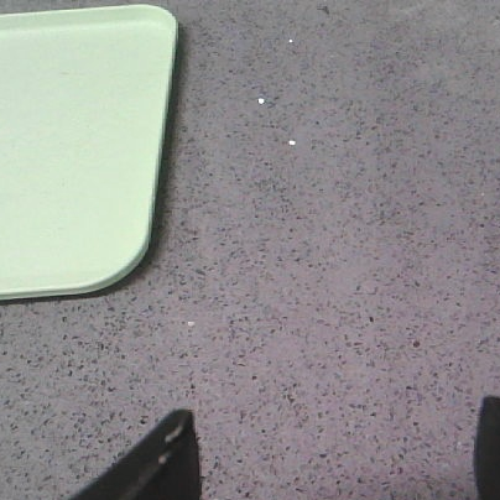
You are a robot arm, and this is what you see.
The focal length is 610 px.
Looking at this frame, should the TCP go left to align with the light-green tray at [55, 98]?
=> yes
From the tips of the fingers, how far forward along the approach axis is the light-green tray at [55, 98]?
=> ~348 mm
